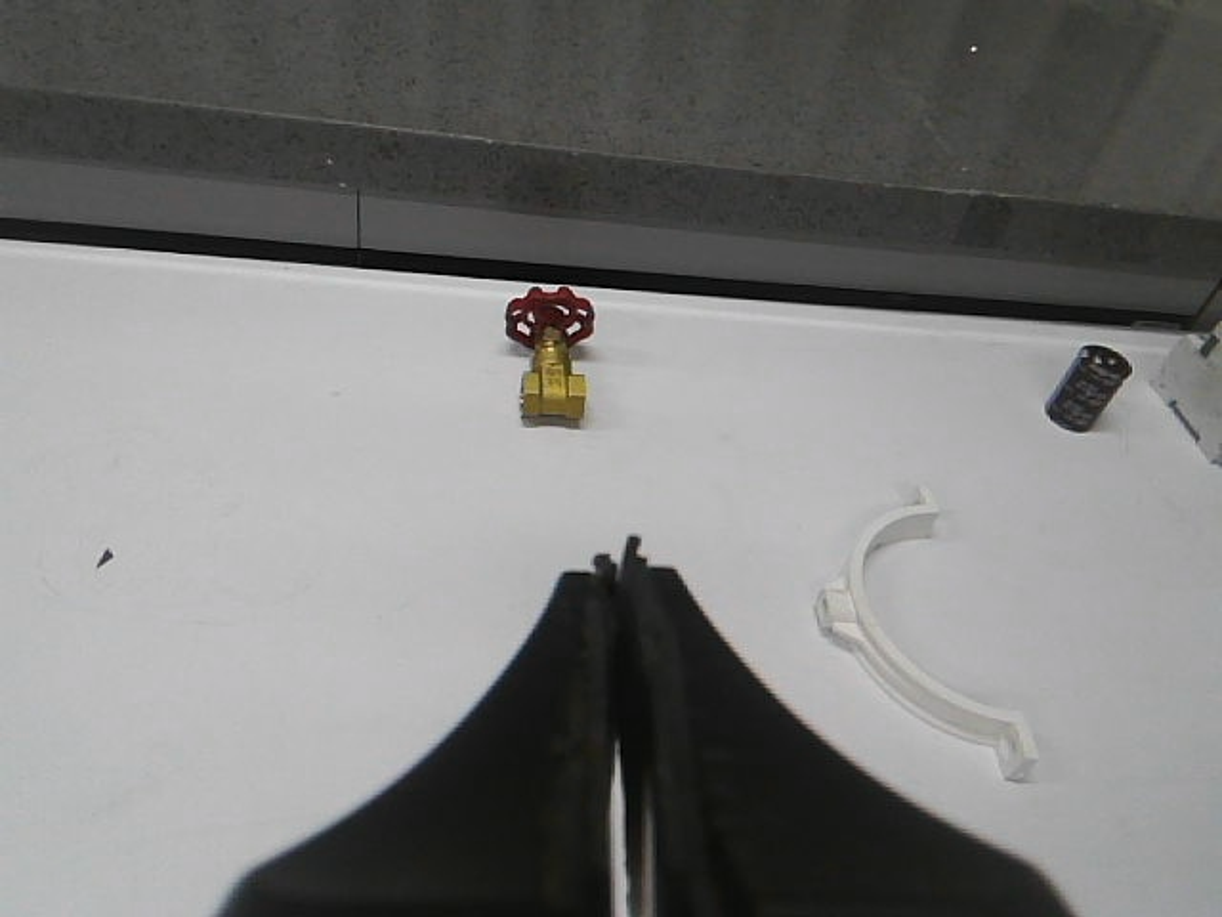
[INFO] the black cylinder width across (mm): 29
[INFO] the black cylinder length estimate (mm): 52
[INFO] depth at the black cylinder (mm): 555
